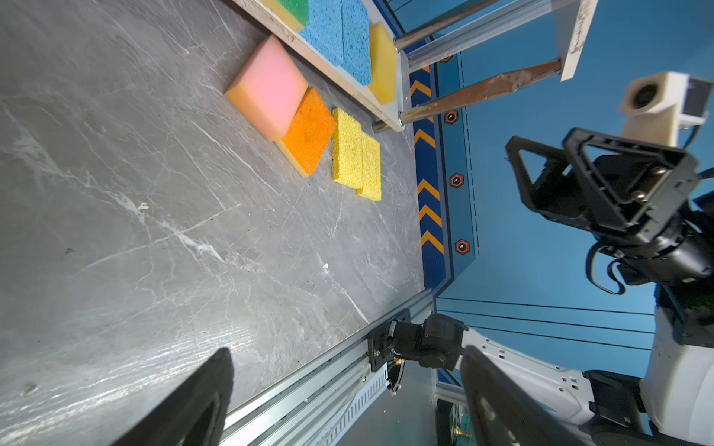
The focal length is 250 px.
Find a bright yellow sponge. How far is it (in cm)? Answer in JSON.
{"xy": [370, 191], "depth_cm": 50.9}
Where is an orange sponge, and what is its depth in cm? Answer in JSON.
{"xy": [303, 144], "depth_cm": 35.1}
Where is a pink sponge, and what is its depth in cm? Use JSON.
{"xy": [266, 90], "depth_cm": 29.2}
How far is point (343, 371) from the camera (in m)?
0.423
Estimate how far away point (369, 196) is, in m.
0.510
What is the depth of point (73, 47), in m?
0.186
